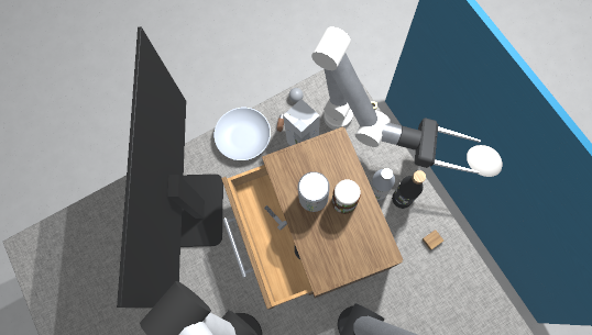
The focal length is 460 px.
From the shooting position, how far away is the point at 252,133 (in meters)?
1.43

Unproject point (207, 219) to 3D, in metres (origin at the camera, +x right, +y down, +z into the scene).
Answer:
(-0.264, 0.155, 1.345)

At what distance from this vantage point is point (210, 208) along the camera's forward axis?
1355 mm

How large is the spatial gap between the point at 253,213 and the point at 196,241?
0.21 meters

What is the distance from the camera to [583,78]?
2127 mm

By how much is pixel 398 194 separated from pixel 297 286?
0.37m

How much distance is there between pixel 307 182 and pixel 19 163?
1.68 metres

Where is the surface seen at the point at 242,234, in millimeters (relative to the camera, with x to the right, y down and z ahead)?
(-136, 171, 1147)

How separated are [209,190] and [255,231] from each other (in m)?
0.23

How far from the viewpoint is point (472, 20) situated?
126.1 centimetres

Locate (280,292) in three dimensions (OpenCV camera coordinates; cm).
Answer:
(-4.3, 32.8, 118.0)

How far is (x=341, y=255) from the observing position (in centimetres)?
111.3

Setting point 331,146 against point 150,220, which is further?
point 331,146

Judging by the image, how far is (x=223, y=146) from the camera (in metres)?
1.41

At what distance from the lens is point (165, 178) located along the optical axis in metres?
1.09

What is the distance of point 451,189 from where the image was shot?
76.10 inches

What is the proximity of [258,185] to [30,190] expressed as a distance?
1357 millimetres

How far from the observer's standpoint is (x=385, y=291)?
1.27m

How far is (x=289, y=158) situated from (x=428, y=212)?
17.91 inches
